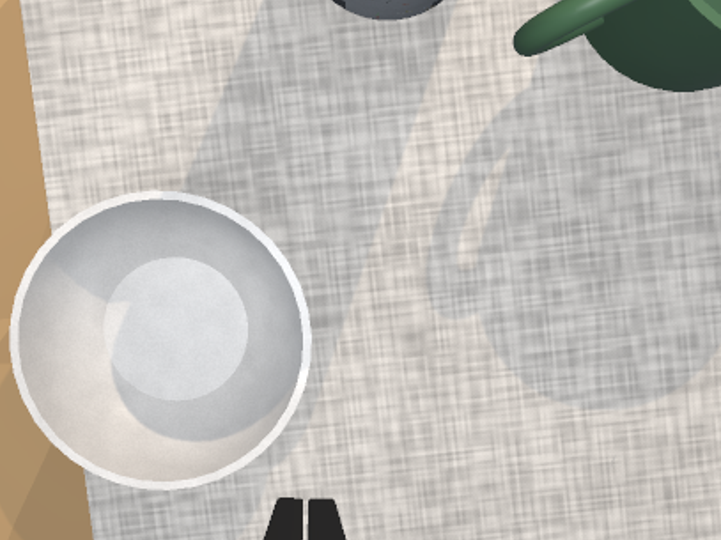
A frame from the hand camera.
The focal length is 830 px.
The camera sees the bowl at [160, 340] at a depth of 12.5 inches.
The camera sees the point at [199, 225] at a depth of 11.9 inches.
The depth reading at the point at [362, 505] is 13.0 inches.
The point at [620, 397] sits 12.9 inches from the camera.
